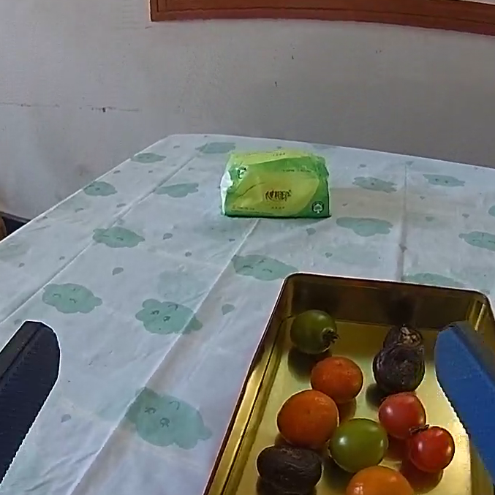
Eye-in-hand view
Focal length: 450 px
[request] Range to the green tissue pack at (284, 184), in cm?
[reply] about 55.1 cm
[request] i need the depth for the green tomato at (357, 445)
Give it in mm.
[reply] about 236 mm
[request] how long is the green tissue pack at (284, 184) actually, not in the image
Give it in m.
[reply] about 0.133 m
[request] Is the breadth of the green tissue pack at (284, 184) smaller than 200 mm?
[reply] yep
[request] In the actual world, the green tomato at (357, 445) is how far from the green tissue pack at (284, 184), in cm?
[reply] about 35.6 cm
